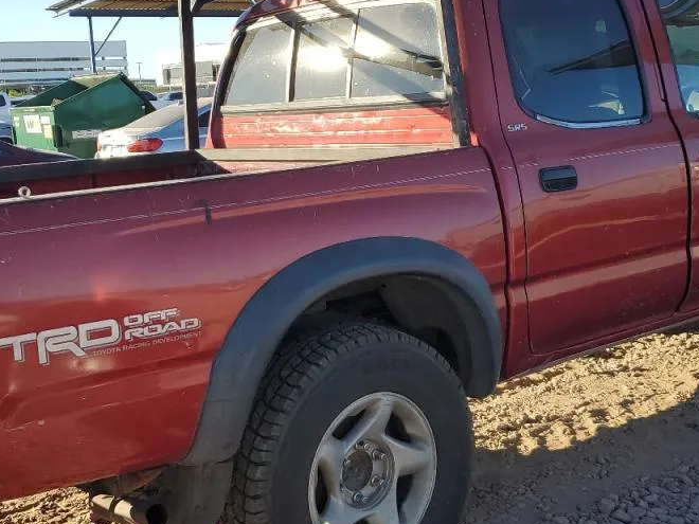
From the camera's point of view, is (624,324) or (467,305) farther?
(624,324)

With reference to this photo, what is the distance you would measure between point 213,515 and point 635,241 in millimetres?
1967

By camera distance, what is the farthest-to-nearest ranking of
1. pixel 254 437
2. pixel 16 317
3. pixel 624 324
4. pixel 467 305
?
pixel 624 324, pixel 467 305, pixel 254 437, pixel 16 317

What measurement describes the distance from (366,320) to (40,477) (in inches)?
46.9

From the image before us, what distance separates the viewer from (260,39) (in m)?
4.58

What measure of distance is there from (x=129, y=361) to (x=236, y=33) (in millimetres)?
2539

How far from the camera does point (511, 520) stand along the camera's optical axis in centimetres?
367

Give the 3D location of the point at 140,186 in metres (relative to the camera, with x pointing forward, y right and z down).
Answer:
(2.59, -0.53, -0.19)

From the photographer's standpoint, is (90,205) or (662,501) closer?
(90,205)

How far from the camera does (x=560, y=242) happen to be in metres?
3.56

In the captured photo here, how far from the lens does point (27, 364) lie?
93.2 inches

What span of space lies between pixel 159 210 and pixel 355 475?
3.53 ft

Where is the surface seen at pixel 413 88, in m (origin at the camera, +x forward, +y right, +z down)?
(3.73, 0.24, -0.64)

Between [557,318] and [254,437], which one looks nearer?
[254,437]

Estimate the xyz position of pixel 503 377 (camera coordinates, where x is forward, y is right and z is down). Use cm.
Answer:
(362, 55, 42)

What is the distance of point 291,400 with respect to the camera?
2.78 metres

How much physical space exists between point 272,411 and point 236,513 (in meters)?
0.30

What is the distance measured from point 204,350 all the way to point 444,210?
970 mm

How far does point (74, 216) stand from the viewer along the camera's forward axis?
8.03 ft

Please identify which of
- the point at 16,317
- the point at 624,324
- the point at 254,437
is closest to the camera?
the point at 16,317

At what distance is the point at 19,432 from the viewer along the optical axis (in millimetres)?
2393

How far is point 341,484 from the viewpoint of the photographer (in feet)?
9.84

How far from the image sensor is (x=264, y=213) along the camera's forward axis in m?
2.78
